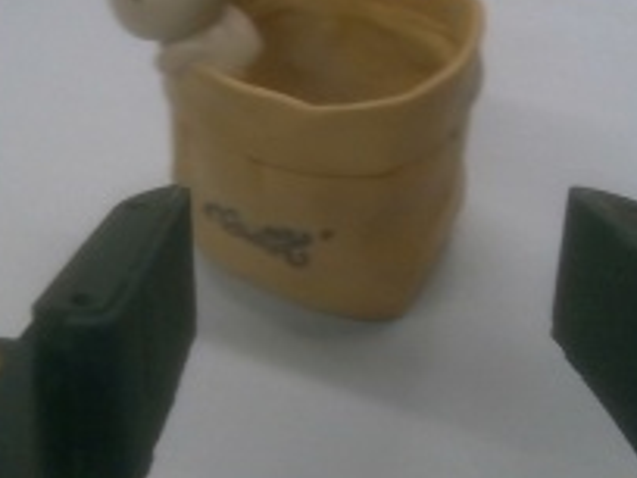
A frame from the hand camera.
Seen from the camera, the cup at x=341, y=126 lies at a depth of 14cm.
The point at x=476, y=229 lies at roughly 21cm from the camera.
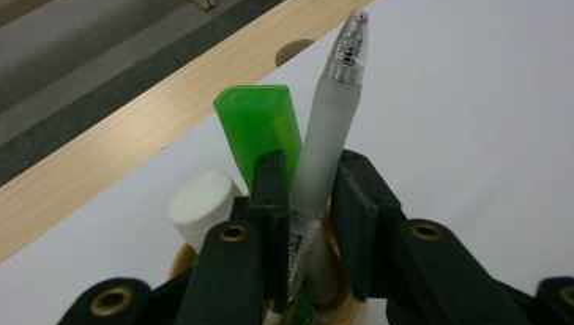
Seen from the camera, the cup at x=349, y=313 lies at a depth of 10cm.
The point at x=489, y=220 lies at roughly 20cm from the camera.
